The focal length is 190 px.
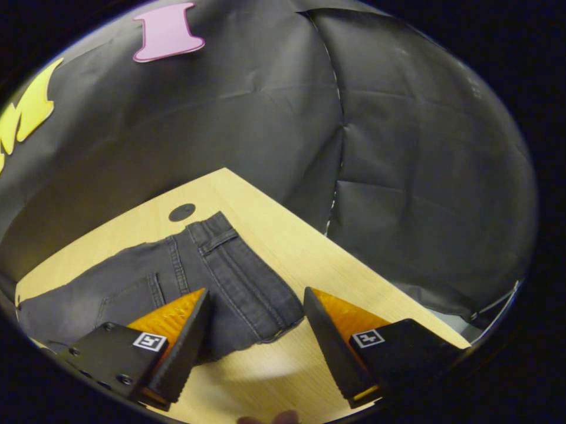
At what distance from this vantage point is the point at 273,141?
0.463 m

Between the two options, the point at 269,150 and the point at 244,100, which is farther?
the point at 269,150

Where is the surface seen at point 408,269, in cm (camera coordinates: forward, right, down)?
(66.5, 57.4, 27.7)

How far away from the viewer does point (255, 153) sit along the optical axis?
46.8 cm

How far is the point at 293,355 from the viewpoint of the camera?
0.321 ft

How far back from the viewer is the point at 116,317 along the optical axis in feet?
0.347

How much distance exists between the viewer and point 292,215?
246 millimetres

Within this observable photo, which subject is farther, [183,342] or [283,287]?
[283,287]

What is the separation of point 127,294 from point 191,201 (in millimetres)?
222

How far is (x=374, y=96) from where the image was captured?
0.405 meters

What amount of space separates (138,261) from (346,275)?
24.6 cm

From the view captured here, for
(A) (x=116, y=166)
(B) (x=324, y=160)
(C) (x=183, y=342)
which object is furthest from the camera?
(B) (x=324, y=160)

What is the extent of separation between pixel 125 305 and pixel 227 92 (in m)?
0.499

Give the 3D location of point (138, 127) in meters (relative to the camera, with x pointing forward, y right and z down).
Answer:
(0.268, -0.291, -0.208)

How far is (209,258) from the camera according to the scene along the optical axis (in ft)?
0.605

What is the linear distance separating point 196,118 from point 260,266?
1.279 ft

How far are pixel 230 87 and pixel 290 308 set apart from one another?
492mm

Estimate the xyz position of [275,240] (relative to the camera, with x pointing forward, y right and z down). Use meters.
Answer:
(0.207, -0.008, 0.036)

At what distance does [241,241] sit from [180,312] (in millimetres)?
121

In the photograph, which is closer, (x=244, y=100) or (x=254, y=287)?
(x=254, y=287)

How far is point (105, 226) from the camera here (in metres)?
0.296

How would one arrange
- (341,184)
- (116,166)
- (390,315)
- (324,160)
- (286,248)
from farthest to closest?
(341,184) > (324,160) > (116,166) > (286,248) > (390,315)

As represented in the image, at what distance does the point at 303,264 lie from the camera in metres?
0.173
